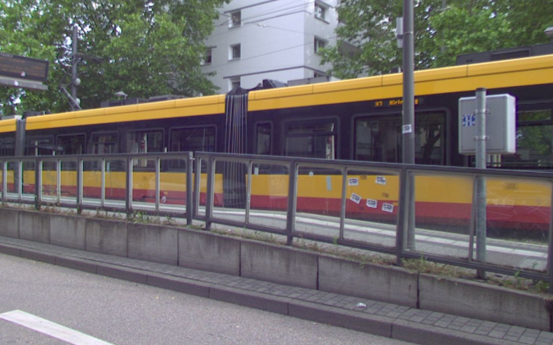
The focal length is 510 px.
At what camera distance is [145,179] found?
49.8ft

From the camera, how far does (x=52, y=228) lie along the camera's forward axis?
793cm

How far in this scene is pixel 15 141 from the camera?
19623 mm

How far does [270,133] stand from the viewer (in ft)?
50.4

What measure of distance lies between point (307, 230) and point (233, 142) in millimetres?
7975

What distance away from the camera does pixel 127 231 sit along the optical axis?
6.92 m

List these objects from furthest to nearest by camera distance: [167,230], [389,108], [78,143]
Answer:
[78,143] → [389,108] → [167,230]

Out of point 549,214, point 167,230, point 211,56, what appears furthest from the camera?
point 211,56

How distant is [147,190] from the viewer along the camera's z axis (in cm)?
1511

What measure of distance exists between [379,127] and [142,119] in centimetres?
698

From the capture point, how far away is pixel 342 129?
11.6 meters

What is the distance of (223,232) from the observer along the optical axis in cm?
613

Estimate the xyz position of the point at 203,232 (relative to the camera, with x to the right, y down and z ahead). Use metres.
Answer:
(-0.90, 0.72, 6.20)

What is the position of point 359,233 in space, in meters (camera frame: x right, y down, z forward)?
(1.01, 0.74, 6.64)

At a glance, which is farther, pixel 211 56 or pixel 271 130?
pixel 211 56

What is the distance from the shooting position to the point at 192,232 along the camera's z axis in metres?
6.24

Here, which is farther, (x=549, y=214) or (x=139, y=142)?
(x=139, y=142)

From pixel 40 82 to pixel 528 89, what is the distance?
9997mm

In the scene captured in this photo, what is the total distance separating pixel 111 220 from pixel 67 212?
1.86 m

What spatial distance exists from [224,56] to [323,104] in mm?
32825

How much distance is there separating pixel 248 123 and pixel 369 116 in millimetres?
3338

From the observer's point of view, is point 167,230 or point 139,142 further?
point 139,142

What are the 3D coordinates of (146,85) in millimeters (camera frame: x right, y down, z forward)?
(-10347, -6693, 39499)
